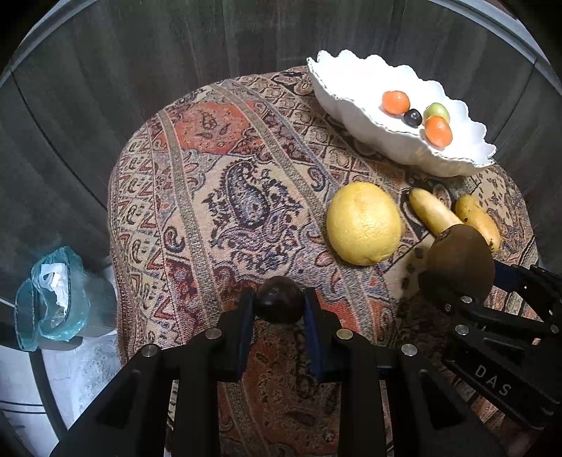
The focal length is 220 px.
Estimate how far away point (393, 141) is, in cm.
16.1
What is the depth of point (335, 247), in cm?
14.2
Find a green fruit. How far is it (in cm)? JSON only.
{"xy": [436, 108], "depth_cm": 21.6}
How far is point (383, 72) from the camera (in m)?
0.26
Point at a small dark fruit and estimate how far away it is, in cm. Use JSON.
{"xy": [280, 302], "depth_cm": 10.6}
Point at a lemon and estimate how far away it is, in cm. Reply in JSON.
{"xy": [364, 226], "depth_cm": 12.4}
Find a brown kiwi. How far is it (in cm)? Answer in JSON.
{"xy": [459, 256], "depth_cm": 9.8}
